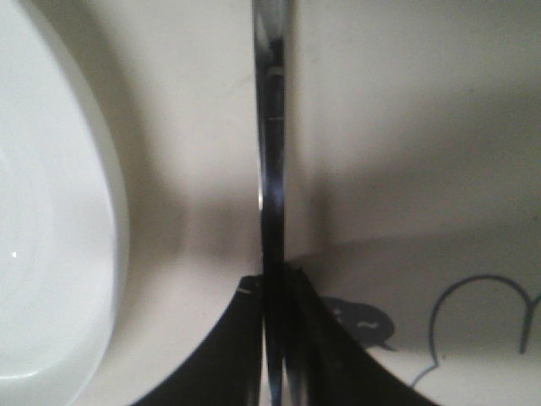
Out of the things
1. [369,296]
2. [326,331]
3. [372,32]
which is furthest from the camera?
[369,296]

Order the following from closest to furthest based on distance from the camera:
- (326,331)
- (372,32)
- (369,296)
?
1. (326,331)
2. (372,32)
3. (369,296)

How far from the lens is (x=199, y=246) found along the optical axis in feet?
0.42

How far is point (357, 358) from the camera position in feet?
0.24

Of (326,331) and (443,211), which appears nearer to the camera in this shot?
(326,331)

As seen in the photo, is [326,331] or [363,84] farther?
[363,84]

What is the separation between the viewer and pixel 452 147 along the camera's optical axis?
0.10 meters

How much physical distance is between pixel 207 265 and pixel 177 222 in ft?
0.05

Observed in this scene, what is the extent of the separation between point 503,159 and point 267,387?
0.317 feet

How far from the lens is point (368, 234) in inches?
4.61

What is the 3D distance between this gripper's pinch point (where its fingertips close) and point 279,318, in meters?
0.01

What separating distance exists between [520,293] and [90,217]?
0.12 meters

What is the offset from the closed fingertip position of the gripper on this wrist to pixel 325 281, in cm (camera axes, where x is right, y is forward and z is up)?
(1.4, 0.8, 0.6)

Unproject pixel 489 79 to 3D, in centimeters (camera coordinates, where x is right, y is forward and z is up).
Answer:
(5.3, 10.0, 2.7)

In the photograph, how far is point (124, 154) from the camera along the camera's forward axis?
12.4 cm

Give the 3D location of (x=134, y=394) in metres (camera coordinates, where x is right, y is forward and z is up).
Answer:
(-0.049, 0.154, -0.074)

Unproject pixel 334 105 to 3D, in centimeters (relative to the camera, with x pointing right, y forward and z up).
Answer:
(1.7, 10.9, 2.3)

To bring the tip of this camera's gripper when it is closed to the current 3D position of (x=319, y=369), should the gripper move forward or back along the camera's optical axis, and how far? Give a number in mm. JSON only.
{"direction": "back", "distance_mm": 45}

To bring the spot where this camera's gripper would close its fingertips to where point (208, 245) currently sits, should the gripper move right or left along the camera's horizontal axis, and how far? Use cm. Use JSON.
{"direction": "left", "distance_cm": 2.1}

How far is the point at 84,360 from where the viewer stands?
0.14m

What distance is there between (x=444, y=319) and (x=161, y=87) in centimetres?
10.3

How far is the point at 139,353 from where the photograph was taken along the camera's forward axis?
148 millimetres

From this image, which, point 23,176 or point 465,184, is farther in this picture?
point 23,176

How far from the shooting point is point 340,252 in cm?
12.1

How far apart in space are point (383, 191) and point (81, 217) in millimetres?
90

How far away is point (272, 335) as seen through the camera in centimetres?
12.7

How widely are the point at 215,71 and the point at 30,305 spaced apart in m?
0.11
